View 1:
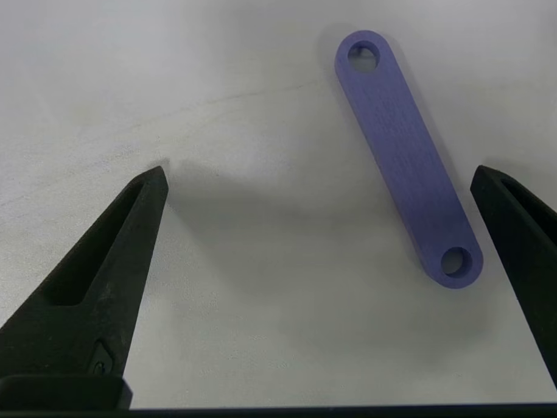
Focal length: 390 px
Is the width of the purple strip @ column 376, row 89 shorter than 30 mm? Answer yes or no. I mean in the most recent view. Yes.
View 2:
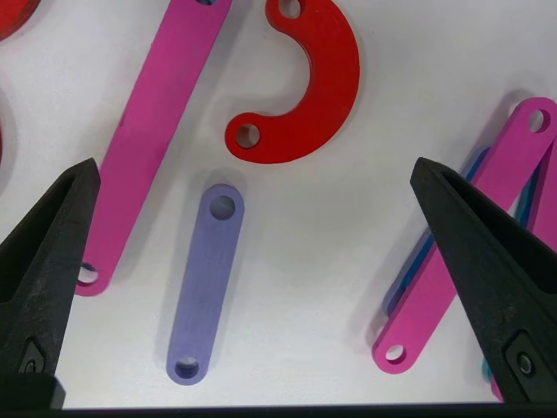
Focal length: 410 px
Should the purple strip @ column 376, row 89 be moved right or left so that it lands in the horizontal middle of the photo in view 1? left
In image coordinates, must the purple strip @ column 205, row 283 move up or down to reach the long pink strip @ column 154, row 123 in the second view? up
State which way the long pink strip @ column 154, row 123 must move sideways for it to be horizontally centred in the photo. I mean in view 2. right
